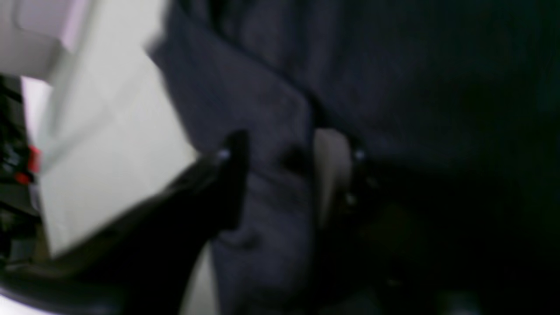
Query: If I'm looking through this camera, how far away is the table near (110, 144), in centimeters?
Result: 32.8
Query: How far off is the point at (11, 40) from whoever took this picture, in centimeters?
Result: 42.8
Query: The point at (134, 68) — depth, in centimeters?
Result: 29.0
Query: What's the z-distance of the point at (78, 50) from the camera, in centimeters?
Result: 41.8
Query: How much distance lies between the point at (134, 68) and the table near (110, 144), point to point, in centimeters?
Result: 11.5
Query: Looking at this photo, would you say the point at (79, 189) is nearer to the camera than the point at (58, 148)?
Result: yes
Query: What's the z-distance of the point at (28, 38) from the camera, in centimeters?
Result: 44.1
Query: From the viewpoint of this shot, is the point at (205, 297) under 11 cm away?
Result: no
